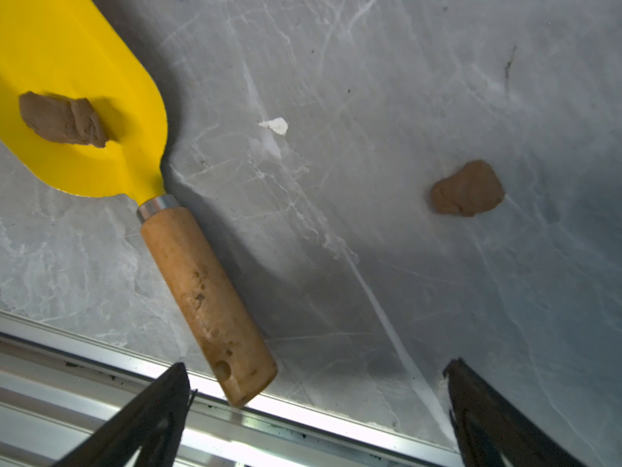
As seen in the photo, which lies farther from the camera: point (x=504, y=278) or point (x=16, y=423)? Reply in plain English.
Point (x=16, y=423) is further away.
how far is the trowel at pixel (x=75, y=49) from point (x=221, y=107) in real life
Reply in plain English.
It comes to 2.6 inches.
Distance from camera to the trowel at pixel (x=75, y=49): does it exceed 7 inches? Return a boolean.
false
